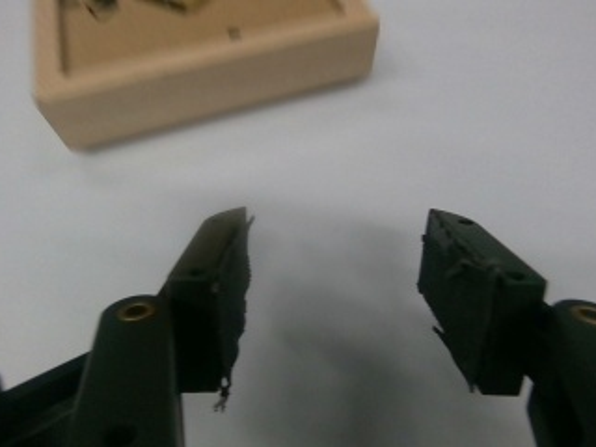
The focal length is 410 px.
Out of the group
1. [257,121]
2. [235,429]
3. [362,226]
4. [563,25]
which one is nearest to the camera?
[235,429]

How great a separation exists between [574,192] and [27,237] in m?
0.19

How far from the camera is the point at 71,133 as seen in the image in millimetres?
143

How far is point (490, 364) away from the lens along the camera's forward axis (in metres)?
0.07

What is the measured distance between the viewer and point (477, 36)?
0.18 metres

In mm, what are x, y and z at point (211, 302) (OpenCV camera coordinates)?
(-15, 14, 71)

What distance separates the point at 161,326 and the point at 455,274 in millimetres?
56

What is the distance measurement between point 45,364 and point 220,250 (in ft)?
0.24

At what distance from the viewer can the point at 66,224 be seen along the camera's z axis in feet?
0.45

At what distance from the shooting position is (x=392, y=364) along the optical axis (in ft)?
0.37

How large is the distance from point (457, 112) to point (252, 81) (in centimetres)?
8.2

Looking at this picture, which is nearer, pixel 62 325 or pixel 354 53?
pixel 62 325

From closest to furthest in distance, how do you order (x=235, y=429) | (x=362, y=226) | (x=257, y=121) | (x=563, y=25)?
(x=235, y=429) < (x=362, y=226) < (x=257, y=121) < (x=563, y=25)

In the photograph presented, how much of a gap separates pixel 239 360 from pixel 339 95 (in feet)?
0.36

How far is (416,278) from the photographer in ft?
0.41

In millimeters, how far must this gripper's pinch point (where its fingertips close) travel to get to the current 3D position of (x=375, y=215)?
32

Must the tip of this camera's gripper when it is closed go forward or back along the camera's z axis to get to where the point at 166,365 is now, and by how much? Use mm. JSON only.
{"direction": "back", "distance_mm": 55}

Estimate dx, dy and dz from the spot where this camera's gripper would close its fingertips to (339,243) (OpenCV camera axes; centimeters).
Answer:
(0.6, 0.0, 2.0)

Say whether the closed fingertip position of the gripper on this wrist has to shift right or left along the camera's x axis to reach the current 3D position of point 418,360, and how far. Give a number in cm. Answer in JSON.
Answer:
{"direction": "right", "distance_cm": 2.6}

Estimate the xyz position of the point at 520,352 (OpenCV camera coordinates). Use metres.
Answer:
(0.039, 0.023, 0.071)

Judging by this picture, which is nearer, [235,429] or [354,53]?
[235,429]

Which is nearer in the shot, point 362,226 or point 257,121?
point 362,226

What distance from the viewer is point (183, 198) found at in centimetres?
14.3

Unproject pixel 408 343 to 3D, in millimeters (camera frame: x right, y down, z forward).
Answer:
(32, 34, 116)

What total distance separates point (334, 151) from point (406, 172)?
0.03 meters

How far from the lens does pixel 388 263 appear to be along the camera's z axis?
129 mm

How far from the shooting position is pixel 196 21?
157 mm
